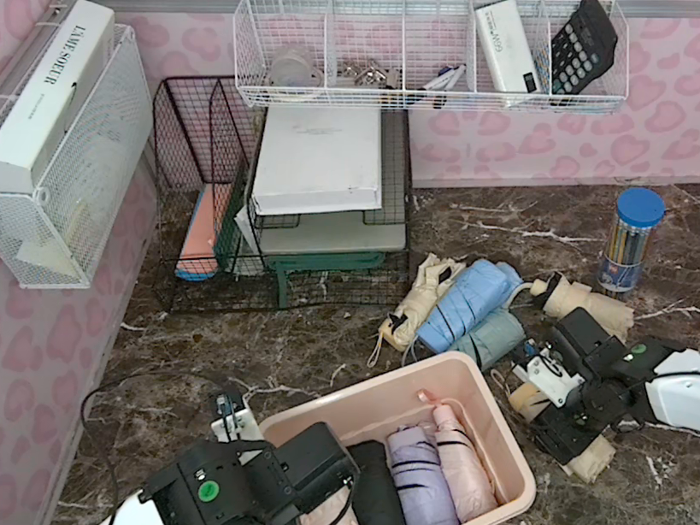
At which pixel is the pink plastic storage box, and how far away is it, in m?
(459, 380), 0.839 m
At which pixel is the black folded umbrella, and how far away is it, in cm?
(381, 510), 81.4 cm
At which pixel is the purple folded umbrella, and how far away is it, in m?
(428, 508), 0.815 m
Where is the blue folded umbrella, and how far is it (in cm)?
(481, 287), 99.2 cm
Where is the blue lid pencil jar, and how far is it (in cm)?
(639, 211), 91.4 cm
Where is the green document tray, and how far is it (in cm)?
(362, 239), 94.2 cm
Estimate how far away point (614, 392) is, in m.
0.639
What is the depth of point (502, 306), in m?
1.029
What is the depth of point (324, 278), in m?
1.099
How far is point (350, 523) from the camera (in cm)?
77.5
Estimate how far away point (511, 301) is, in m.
1.033
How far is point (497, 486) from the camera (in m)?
0.831
